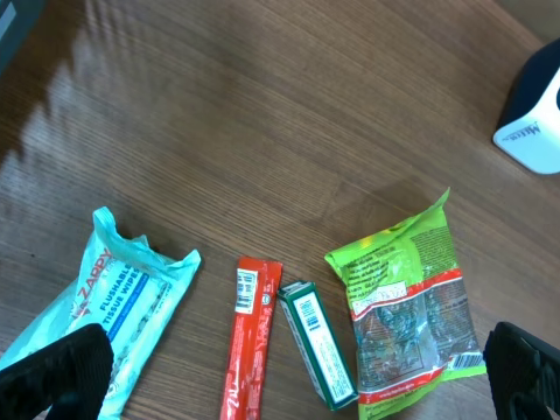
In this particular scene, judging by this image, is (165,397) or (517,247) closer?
(165,397)

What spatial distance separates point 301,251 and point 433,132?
0.601 ft

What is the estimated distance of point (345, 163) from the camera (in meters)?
0.338

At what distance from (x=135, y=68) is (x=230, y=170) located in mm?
106

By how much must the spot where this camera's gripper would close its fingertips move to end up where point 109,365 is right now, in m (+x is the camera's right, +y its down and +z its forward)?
(-0.048, 0.006, 0.003)

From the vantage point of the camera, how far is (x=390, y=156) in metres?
0.352

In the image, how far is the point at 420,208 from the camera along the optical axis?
1.169ft

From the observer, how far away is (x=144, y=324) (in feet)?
0.827

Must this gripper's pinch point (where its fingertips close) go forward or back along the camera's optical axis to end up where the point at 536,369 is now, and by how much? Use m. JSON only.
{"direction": "back", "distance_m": 0.023}

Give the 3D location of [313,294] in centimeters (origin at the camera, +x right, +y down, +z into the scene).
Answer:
(2.5, 6.2, 27.9)

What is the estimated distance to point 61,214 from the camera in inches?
10.68

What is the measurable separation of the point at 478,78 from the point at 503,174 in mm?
106

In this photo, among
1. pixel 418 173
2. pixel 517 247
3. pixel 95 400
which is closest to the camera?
pixel 95 400

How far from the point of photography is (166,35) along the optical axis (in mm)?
305

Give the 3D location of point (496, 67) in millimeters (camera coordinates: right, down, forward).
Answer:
(240, -158, 403)

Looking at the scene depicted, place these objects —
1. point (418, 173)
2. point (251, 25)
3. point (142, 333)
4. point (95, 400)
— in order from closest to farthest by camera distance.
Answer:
point (95, 400)
point (142, 333)
point (251, 25)
point (418, 173)

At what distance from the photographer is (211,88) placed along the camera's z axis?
31.1 cm

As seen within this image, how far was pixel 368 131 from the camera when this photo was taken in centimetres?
34.8

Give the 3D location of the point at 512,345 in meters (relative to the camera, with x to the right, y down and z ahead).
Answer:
(0.052, 0.030, 0.081)

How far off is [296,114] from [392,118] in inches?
3.83

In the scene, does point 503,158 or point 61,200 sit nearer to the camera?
point 61,200

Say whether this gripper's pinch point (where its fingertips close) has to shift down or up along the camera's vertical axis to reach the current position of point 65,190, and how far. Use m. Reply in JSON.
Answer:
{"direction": "up", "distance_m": 0.047}

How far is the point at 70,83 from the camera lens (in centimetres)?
28.2

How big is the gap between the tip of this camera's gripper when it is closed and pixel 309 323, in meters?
0.189

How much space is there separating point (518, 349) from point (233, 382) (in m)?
0.244

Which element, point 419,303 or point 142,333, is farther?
point 419,303

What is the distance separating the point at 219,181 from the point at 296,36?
150 millimetres
